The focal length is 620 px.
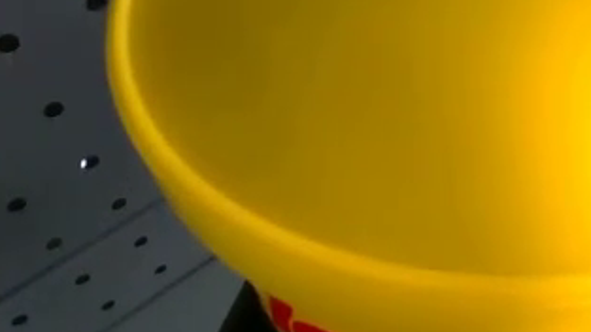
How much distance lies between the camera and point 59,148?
0.21 metres

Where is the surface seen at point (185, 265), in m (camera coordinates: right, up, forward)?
(-0.048, -0.046, 0.288)

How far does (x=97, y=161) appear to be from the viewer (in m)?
0.22

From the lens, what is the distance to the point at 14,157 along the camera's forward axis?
199 mm

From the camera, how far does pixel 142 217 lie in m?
0.25

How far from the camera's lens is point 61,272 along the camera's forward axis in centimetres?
24.3

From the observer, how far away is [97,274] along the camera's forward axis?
256 mm

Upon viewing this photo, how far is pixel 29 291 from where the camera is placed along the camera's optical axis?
0.24 meters

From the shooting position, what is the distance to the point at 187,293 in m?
0.29

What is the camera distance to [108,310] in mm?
275
